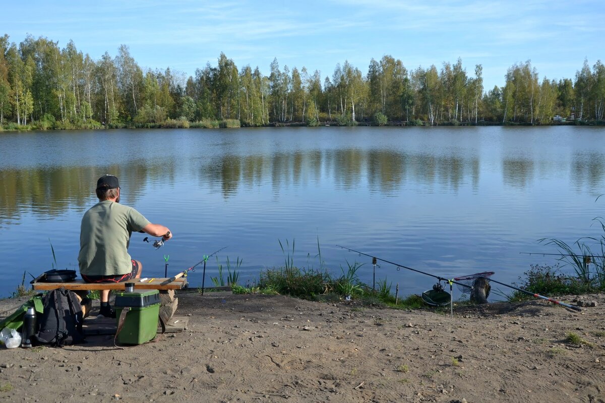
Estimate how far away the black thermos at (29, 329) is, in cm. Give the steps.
Edge pixels: (32, 306), (27, 347)
Actual size across the view ~ 38.7 cm
Apparent size = sqrt((32 - 27)**2 + (347 - 306)**2) = 41 px
Focal length ~ 540 px
Distance from the camera = focal length * actual size / apparent size = 540 * 38.7 / 41 = 509.7 cm
